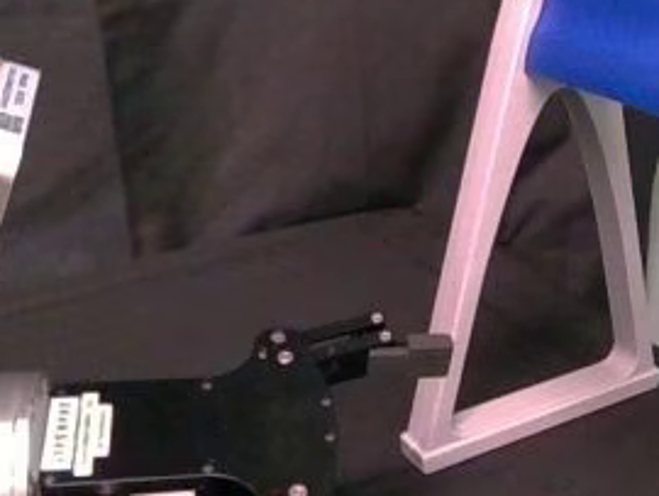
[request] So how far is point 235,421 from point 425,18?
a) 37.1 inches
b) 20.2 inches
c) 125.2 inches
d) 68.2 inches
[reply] b)
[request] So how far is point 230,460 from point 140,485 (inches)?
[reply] 1.2 inches
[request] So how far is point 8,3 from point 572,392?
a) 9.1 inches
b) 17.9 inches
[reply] b)
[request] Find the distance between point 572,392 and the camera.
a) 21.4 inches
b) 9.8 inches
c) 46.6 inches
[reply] a)
